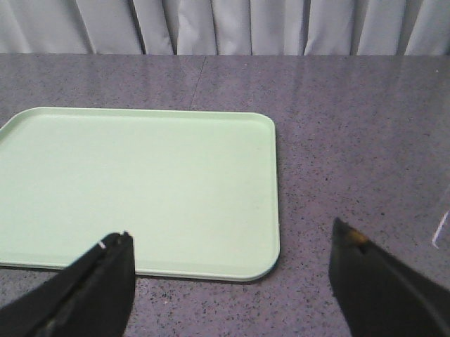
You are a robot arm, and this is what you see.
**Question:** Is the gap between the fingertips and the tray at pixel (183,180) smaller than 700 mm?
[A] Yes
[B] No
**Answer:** A

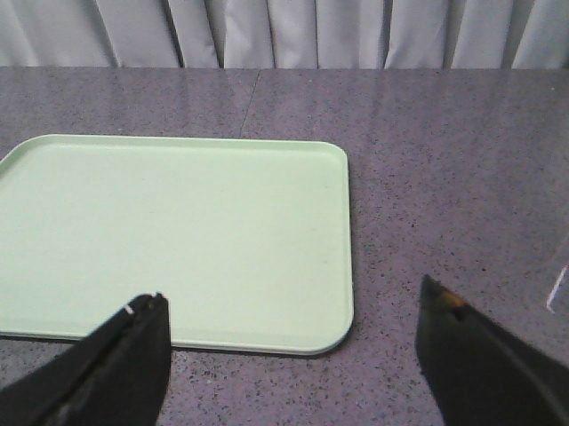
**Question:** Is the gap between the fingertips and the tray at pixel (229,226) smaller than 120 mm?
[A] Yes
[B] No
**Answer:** B

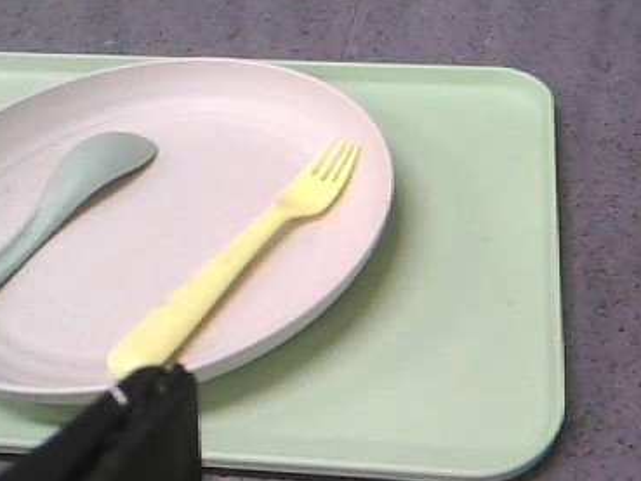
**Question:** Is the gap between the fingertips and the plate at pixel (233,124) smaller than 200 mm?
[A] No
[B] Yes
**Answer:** A

